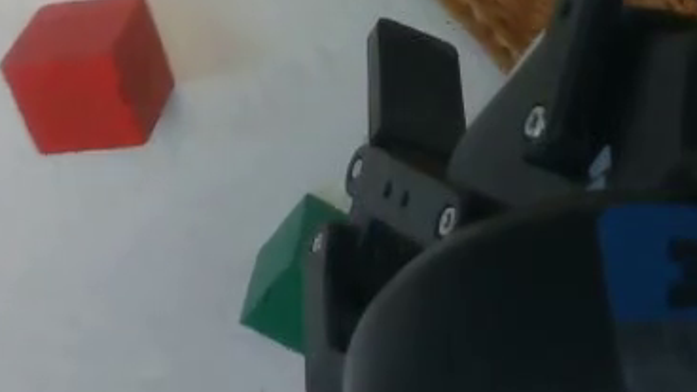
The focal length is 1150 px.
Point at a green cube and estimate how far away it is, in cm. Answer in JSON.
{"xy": [273, 309], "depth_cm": 53.2}
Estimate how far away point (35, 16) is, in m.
0.51
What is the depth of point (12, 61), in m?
0.47
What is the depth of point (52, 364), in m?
0.64
